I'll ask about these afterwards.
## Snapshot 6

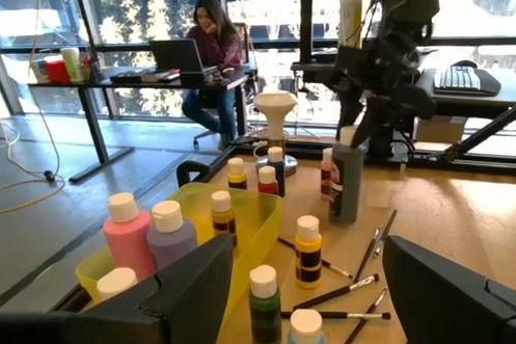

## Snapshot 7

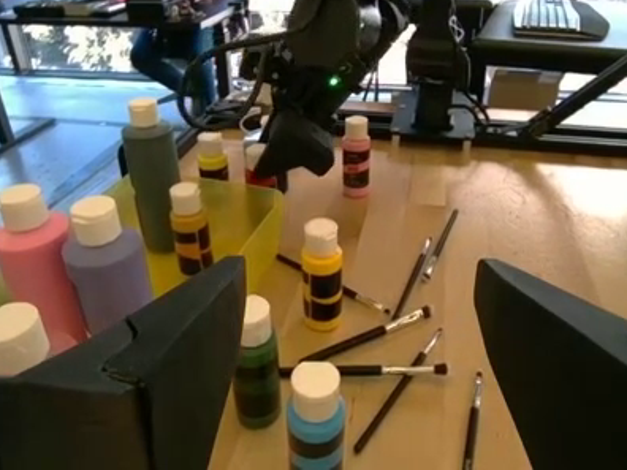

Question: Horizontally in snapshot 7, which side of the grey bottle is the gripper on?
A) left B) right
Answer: B)

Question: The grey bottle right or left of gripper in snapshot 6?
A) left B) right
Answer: B)

